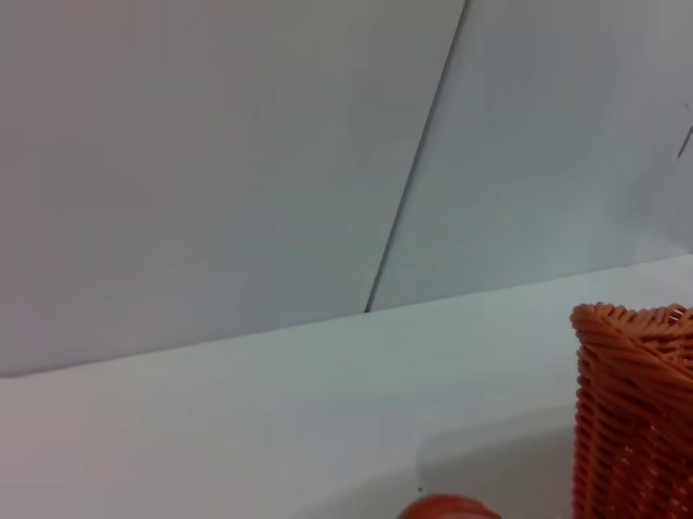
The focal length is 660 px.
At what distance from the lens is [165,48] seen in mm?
248

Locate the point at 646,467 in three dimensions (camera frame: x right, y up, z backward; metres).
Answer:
(0.099, -0.067, -0.215)

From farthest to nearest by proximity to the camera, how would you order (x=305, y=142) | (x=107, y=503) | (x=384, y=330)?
(x=384, y=330), (x=305, y=142), (x=107, y=503)

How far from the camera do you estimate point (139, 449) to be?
0.834 ft

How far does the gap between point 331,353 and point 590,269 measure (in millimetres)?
360

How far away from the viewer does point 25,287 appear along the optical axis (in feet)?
0.86

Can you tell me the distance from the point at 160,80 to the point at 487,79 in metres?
0.20

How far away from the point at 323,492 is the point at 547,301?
0.32 meters

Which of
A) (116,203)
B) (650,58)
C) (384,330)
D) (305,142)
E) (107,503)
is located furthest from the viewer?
(650,58)

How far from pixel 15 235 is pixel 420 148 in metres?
0.21

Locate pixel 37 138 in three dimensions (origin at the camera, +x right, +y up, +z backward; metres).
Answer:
(-0.107, 0.044, -0.236)

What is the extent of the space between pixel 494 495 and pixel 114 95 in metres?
0.22

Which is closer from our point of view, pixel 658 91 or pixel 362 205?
pixel 362 205

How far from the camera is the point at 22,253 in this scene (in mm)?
254

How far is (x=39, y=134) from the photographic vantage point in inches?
9.28

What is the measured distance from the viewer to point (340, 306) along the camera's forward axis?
0.40m

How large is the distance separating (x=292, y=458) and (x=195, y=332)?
0.298 feet

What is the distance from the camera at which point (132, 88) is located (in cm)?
24.8

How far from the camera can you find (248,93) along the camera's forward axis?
0.28 m

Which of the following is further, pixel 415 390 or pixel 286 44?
pixel 415 390

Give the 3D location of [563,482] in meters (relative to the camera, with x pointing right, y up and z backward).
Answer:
(0.103, -0.101, -0.305)

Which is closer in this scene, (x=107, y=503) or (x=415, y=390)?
(x=107, y=503)

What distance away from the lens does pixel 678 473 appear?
0.675ft
